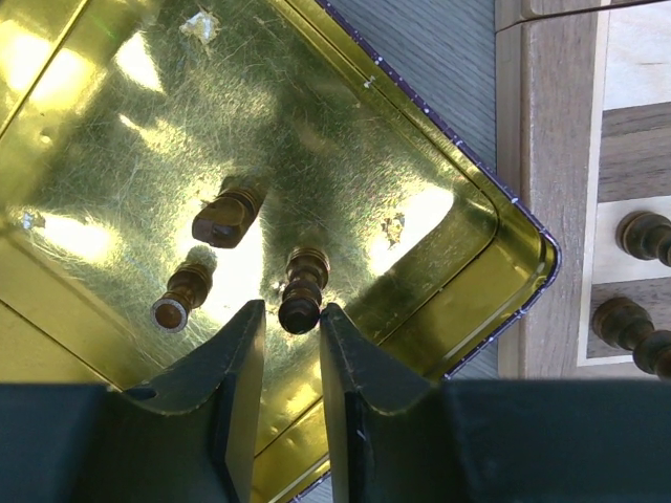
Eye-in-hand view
quick q: point (445, 268) under 100 millimetres from the cam? No
quick q: point (466, 147) under 200 millimetres from the cam? Yes
quick q: point (267, 451) under 330 millimetres from the cam? Yes
quick q: point (329, 67) under 300 millimetres from the cam? Yes
